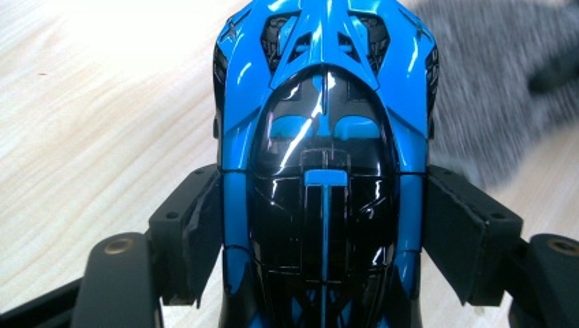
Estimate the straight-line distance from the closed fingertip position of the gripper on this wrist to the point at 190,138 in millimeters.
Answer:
119

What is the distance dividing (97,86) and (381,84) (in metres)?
0.210

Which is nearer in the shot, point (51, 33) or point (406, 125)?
point (406, 125)

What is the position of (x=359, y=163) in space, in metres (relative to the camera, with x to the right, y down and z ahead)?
(0.018, 0.000, 0.077)

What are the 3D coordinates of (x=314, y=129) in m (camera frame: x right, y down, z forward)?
(0.007, -0.009, 0.079)

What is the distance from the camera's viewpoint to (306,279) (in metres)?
0.074

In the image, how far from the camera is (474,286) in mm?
65

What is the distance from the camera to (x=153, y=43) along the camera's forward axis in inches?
8.82

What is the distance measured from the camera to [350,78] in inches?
3.16

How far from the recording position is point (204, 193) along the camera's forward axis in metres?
0.076

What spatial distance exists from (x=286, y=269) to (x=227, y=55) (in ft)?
0.195

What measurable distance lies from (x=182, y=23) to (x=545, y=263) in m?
0.255

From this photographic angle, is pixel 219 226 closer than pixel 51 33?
Yes

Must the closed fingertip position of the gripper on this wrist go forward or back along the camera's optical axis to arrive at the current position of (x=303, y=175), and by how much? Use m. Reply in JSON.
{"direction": "back", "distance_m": 0.039}

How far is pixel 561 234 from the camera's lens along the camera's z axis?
0.632ft

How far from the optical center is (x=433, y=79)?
0.082m

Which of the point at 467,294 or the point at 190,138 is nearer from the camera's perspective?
the point at 467,294

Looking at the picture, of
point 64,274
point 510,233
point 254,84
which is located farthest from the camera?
point 64,274

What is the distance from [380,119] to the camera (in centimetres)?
7.9

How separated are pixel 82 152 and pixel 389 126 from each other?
199mm

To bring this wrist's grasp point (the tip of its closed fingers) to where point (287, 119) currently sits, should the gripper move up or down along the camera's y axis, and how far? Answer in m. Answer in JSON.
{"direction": "up", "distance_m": 0.019}

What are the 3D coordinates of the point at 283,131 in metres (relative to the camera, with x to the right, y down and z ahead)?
(-0.002, -0.009, 0.079)

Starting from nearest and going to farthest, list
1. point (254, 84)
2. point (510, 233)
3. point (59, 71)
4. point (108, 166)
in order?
point (510, 233), point (254, 84), point (108, 166), point (59, 71)

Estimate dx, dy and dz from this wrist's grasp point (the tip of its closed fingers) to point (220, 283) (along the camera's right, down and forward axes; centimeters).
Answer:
(-5.0, 6.2, 5.9)

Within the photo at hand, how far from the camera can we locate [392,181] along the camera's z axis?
0.078m

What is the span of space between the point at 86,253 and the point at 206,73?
140mm
